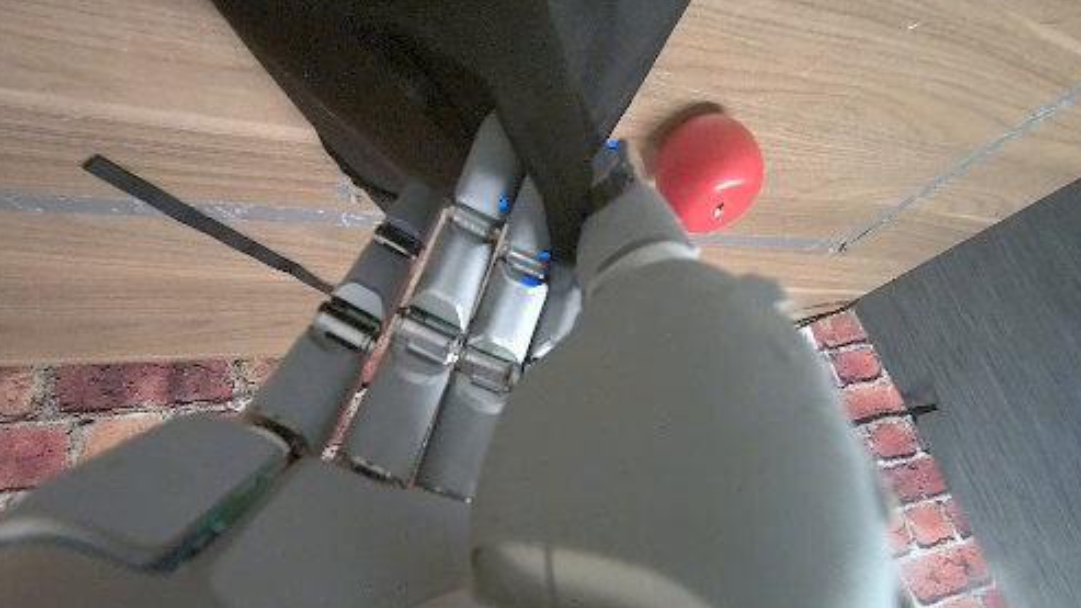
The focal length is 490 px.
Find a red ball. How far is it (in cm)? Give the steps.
Location: (709, 174)
Opposite edges: (679, 125), (740, 211)
Size in the image = sqrt((740 - 679)^2 + (211 - 125)^2) = 105 px
Real size ≈ 7.5 cm
Distance = focal length * real size / size in the image = 490 * 7.5 / 105 = 35.0 cm
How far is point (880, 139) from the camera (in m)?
0.44
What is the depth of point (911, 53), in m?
0.36
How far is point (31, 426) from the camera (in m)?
0.52
